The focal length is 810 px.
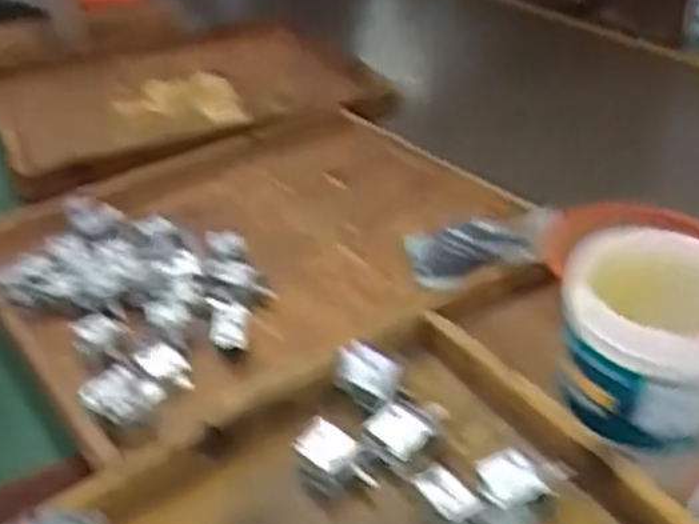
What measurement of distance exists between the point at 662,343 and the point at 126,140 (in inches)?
29.21

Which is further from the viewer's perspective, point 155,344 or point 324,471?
point 155,344

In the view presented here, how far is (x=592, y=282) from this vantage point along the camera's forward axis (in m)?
0.528

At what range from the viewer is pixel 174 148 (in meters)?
0.920

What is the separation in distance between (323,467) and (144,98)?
2.068ft

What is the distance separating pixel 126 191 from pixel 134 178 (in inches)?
0.71

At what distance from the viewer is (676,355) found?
18.70 inches

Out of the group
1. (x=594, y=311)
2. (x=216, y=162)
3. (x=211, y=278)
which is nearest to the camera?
(x=594, y=311)

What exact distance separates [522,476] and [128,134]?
0.706 m

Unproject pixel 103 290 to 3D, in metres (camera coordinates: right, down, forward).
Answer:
(-0.217, 0.025, 0.713)

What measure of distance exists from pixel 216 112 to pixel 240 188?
18.7cm

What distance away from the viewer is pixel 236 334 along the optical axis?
2.118ft

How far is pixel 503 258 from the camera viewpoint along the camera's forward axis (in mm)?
699

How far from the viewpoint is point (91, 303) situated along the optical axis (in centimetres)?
71.1

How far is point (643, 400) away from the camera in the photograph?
19.49 inches

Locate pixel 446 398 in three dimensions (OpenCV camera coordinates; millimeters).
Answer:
(68, 96, 576)

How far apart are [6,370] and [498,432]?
0.397 m

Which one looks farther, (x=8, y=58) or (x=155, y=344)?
(x=8, y=58)

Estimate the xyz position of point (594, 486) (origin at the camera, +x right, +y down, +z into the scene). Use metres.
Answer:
(0.146, 0.133, 0.486)

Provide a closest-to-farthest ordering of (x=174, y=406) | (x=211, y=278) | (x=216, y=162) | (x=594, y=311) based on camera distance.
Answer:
(x=594, y=311) → (x=174, y=406) → (x=211, y=278) → (x=216, y=162)

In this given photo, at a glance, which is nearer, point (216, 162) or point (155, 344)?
point (155, 344)

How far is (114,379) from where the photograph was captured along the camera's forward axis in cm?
61.9

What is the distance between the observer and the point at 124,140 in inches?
40.01
